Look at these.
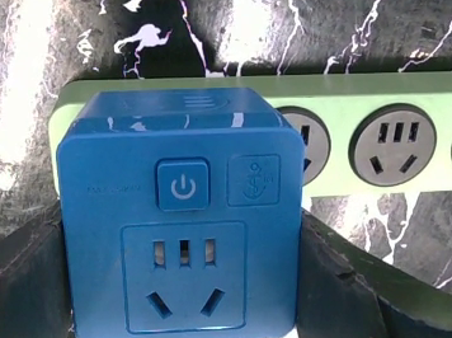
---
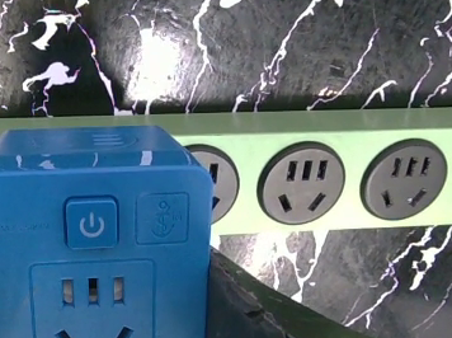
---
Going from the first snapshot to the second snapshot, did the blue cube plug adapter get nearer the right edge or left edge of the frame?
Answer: left edge
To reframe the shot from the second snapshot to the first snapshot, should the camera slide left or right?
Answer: left
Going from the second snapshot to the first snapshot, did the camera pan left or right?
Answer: left
